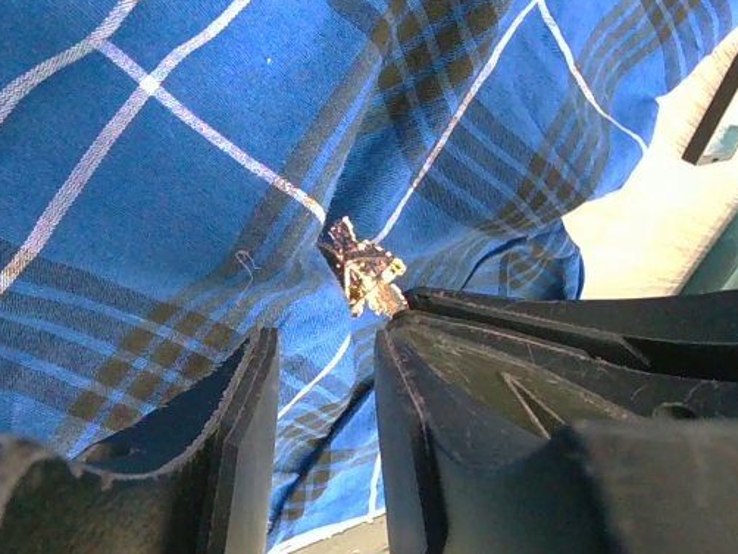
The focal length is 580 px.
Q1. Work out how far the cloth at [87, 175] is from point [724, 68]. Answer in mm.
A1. 373 millimetres

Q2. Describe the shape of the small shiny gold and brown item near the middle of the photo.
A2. It has an irregular, jagged shape.

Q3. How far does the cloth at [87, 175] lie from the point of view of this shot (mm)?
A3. 119 millimetres

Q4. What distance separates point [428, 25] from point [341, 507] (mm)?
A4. 233 millimetres

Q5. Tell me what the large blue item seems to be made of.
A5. It seems to be made of woven fabric.

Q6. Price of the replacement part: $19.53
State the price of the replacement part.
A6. The replacement part costs $19.53.

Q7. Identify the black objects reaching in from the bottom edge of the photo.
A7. They are the fingers of a gripper.

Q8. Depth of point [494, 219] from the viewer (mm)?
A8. 213 millimetres

